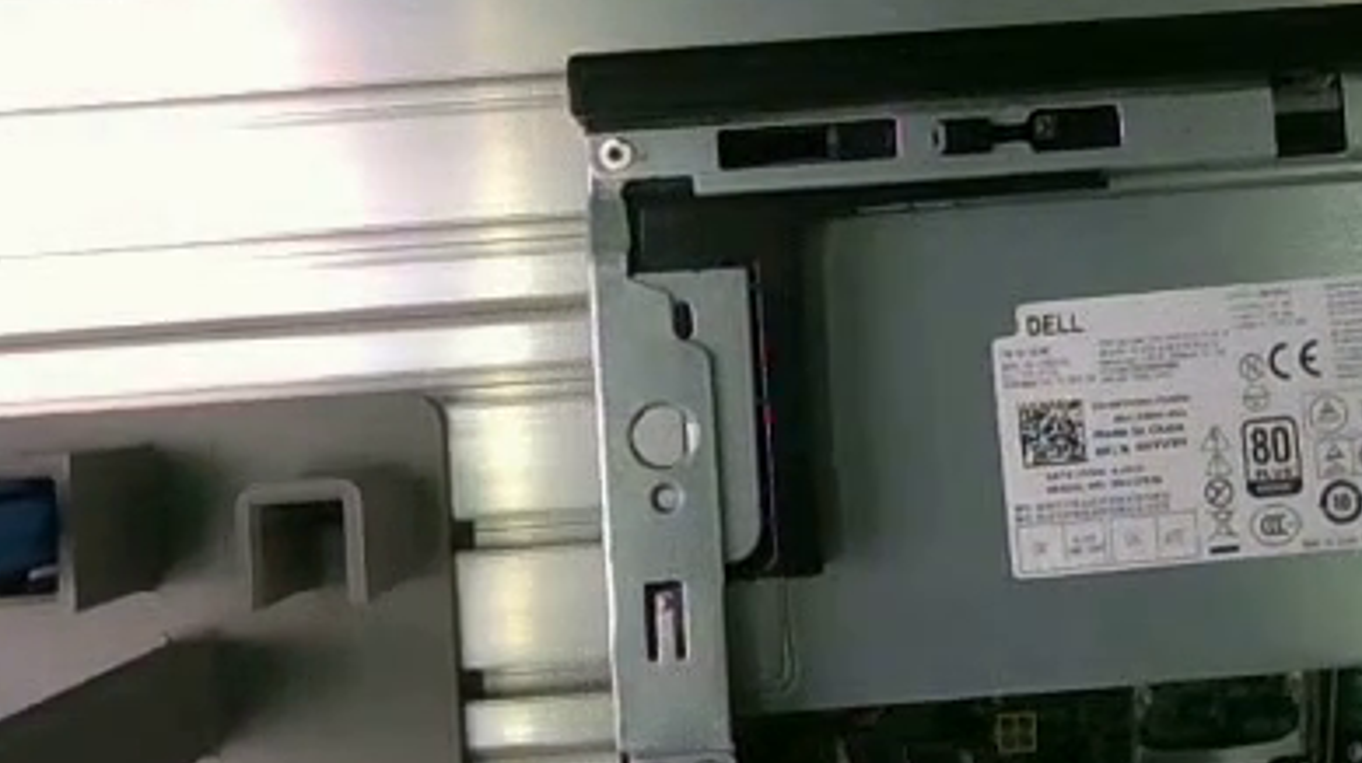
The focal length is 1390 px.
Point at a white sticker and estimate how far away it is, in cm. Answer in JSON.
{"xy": [1244, 421], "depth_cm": 21.6}
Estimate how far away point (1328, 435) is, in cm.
21.6
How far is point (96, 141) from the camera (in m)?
0.376
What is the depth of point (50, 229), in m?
0.374
